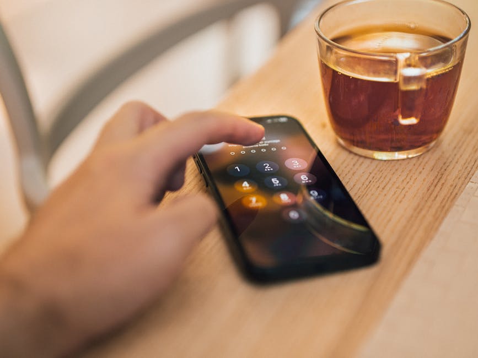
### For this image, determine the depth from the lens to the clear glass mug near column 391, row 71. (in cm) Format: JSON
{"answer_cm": 46.1}

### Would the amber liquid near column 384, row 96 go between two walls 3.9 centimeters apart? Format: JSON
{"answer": false}

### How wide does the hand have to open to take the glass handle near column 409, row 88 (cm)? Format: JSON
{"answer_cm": 1.4}

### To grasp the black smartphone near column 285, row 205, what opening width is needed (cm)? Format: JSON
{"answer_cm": 7.1}

